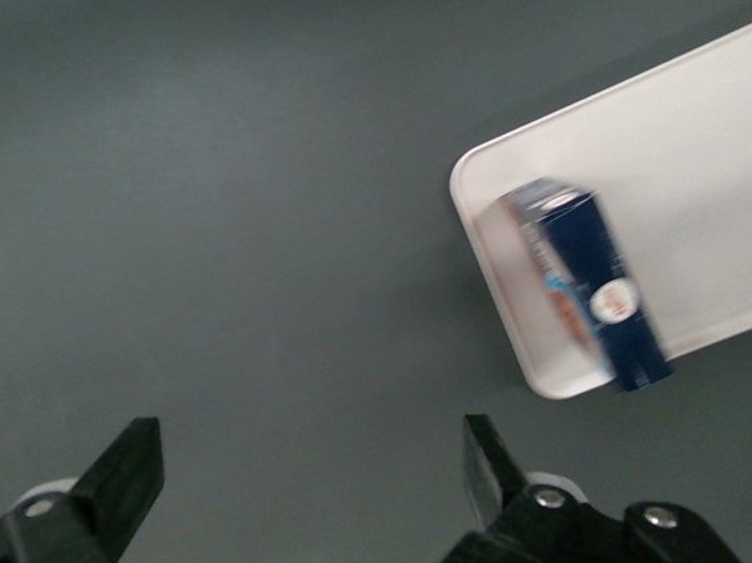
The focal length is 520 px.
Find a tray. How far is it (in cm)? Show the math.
Position in the image: (702, 177)
Edges: (603, 91), (706, 344)
Size in the image = √((706 − 603)² + (344 − 91)²) = 273 px
Real size ≈ 25.0 cm
Depth = focal length × real size / size in the image = 520 × 25.0 / 273 = 47.6 cm
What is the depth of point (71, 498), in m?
0.108
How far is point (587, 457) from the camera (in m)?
0.493
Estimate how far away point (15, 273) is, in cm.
48.0
